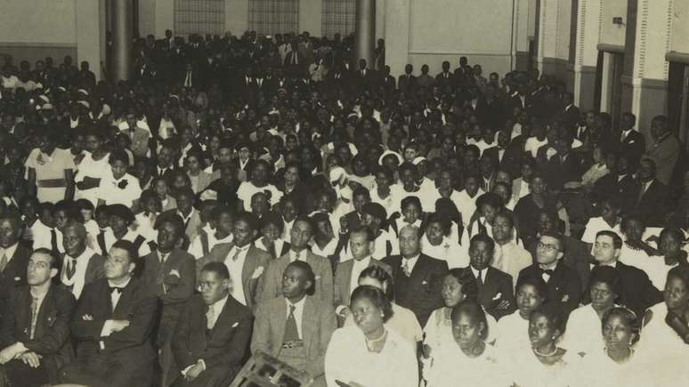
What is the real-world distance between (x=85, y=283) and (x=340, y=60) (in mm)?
18131

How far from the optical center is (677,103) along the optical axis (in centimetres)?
1500

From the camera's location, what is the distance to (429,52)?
991 inches

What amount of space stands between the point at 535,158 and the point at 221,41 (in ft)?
53.0

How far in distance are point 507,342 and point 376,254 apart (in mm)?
2886

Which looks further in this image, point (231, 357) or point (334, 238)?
point (334, 238)

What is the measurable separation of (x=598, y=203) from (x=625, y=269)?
9.10 feet

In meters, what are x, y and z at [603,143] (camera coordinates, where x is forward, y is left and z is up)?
(13.65, -3.48, 0.67)

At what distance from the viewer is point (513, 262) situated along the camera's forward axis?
879cm

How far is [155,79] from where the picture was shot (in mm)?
23422

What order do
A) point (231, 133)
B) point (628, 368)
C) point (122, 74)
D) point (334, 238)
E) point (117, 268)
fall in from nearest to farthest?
point (628, 368), point (117, 268), point (334, 238), point (231, 133), point (122, 74)

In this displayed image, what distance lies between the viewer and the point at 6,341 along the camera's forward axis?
761 cm

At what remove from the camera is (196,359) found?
23.6 ft

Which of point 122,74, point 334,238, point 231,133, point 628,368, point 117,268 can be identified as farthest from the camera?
point 122,74

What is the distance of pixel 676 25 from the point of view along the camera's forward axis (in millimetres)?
15383

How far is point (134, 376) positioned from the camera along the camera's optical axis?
23.4 feet

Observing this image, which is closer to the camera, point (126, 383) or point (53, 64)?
point (126, 383)

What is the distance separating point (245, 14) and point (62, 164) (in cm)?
2086

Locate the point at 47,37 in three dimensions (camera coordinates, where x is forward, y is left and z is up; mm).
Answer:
(24891, 7289, 3825)

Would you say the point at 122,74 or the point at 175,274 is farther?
the point at 122,74

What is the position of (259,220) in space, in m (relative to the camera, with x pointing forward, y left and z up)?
(9.44, 0.79, -0.25)

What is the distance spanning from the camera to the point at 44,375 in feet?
24.1

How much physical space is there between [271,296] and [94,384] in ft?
5.91
